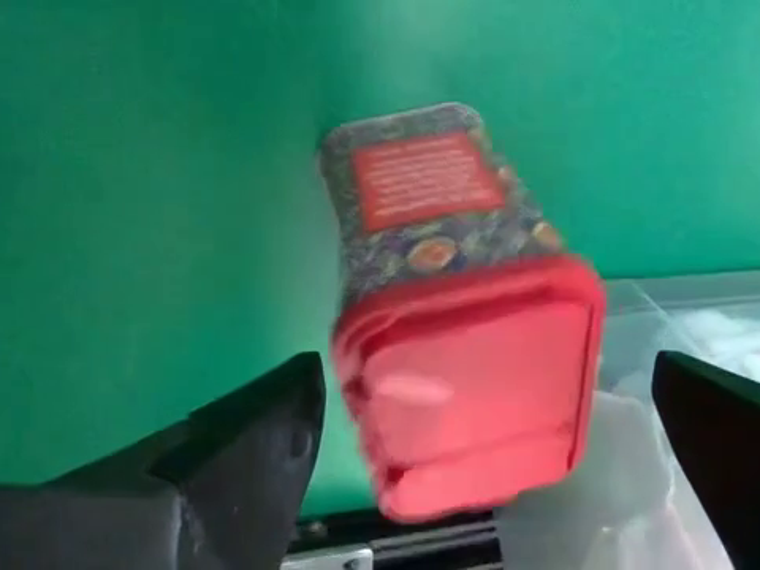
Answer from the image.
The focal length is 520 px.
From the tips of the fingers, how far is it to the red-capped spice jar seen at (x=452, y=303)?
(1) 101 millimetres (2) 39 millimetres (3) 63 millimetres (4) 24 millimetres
2
